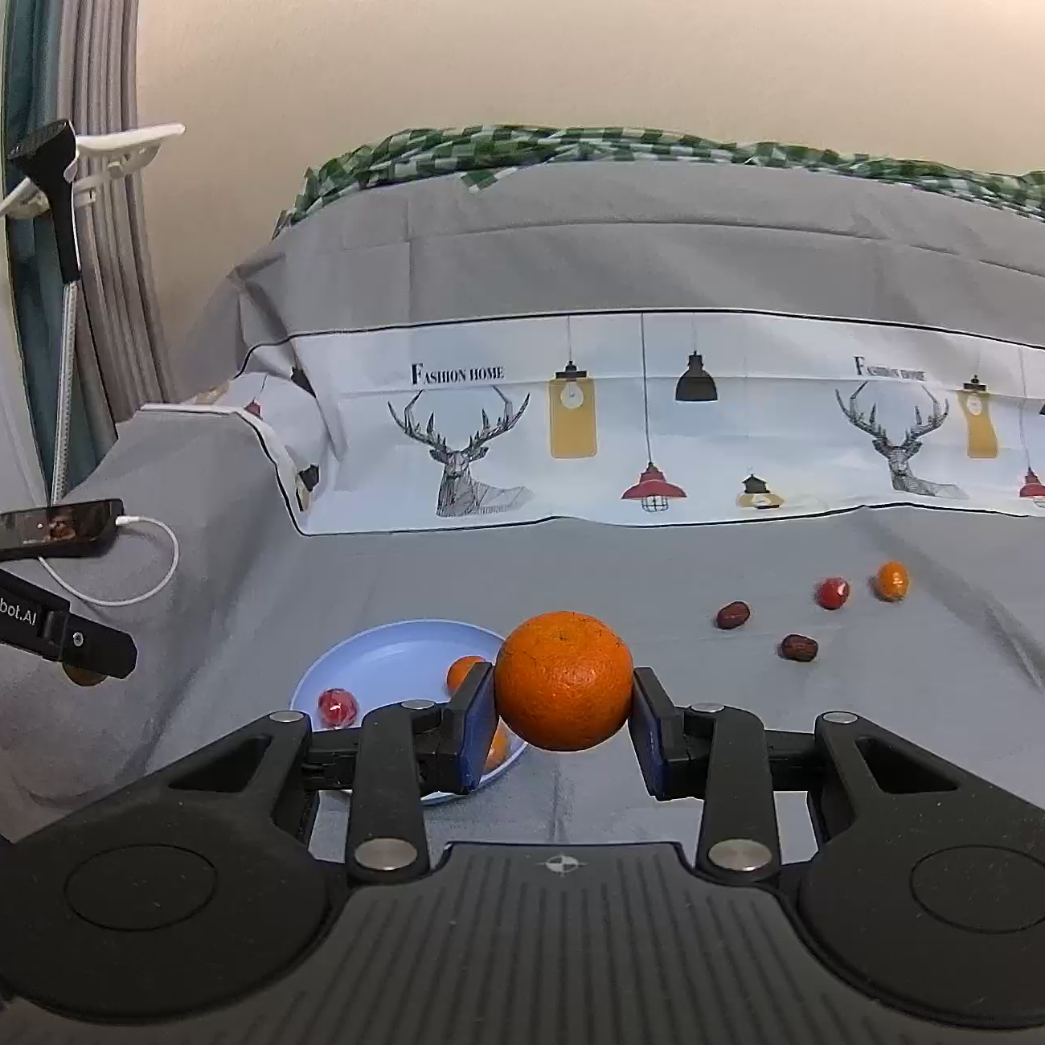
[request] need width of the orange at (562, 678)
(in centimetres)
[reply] 3.0 centimetres
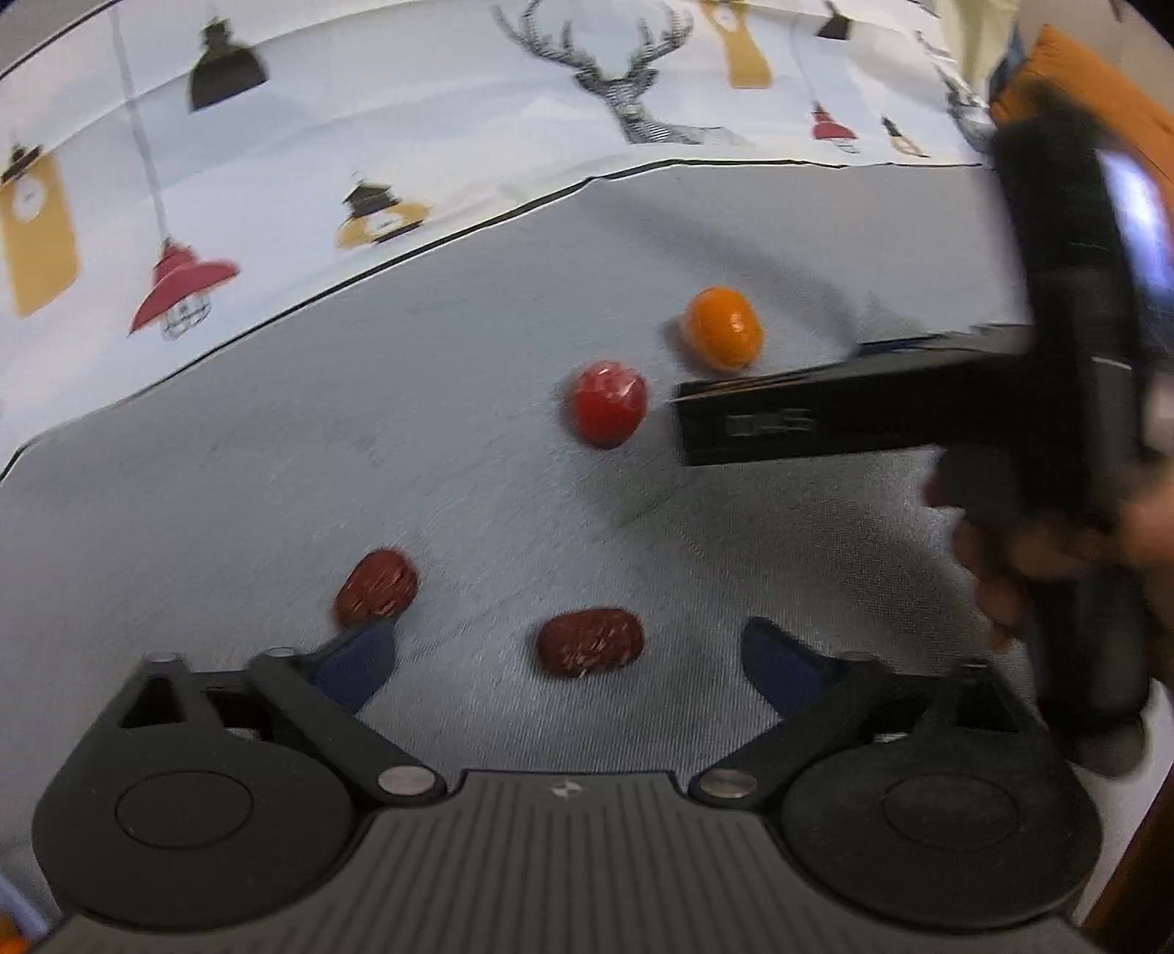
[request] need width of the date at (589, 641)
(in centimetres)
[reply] 2.0 centimetres
